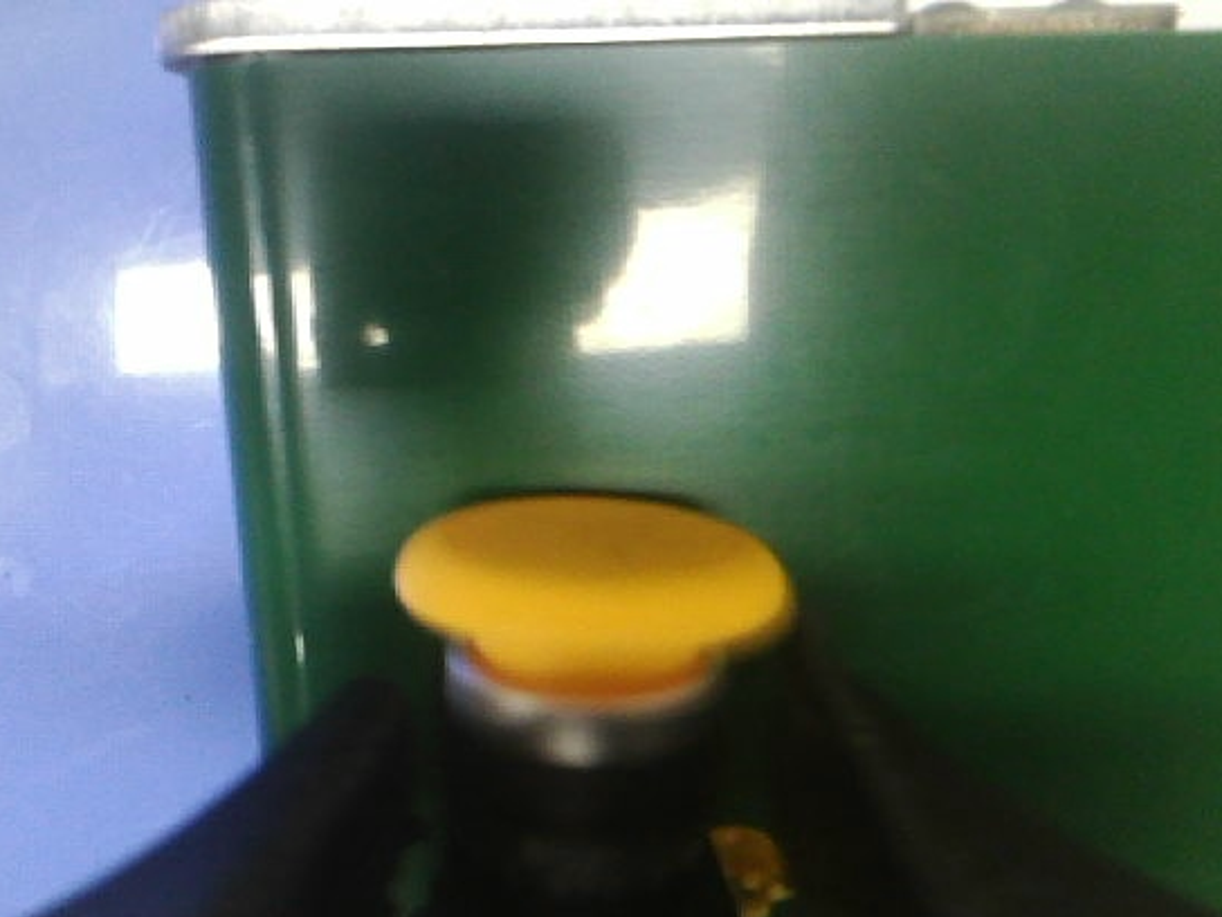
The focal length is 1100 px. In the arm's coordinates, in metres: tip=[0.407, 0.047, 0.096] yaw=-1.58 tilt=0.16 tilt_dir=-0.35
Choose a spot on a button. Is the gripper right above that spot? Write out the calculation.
Button: pixel (591, 589)
Going straight down, the gripper lands at: (588, 809)
Offset right in the image ≈ -0.001 m
Offset up in the image ≈ 0.028 m
Image right, in the arm's axes = (cos(yaw), sin(yaw)) = (cos(-1.58), sin(-1.58)) = (-0.009, -1.000)
Image up, in the arm's axes = (-sin(yaw), cos(yaw)) = (1.000, -0.009)
Move = offset right · image right + offset up · image up = -0.001 · (-0.009, -1.000) + 0.028 · (1.000, -0.009) = (0.028, 0.001) m
Target = tip + move = (0.407, 0.047) + (0.028, 0.001) = (0.435, 0.048) m
Length of the move = √(0.028² + 0.001²) = 0.028 m
Lined up (within 0.02 m)? 0.028 ≥ 0.02, so no
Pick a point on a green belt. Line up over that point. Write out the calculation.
Green belt: pixel (951, 448)
Going straight down, the gripper lands at: (588, 809)
Offset right in the image ≈ 0.039 m
Offset up in the image ≈ 0.038 m
Image right, in the arm's axes = (cos(yaw), sin(yaw)) = (cos(-1.58), sin(-1.58)) = (-0.009, -1.000)
Image up, in the arm's axes = (-sin(yaw), cos(yaw)) = (1.000, -0.009)
Move = offset right · image right + offset up · image up = 0.039 · (-0.009, -1.000) + 0.038 · (1.000, -0.009) = (0.038, -0.039) m
Target = tip + move = (0.407, 0.047) + (0.038, -0.039) = (0.445, 0.008) m
Length of the move = √(0.038² + (-0.039)²) = 0.054 m
Already lined up (within 0.02 m)? 0.054 ≥ 0.02, so no
